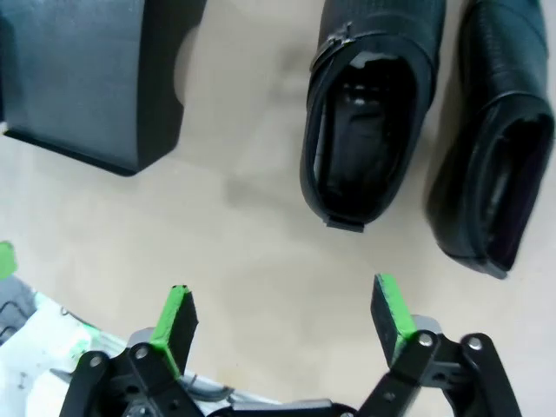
Q1. How far does the camera sit from the spot at (x=199, y=278)?
A1. 336 mm

Q2. Of the spot at (x=275, y=86) and the spot at (x=538, y=162), which has the smaller depth?
A2. The spot at (x=538, y=162)

Q3. Which is nearer in depth, the spot at (x=134, y=172) or the spot at (x=321, y=120)?
A3. The spot at (x=321, y=120)

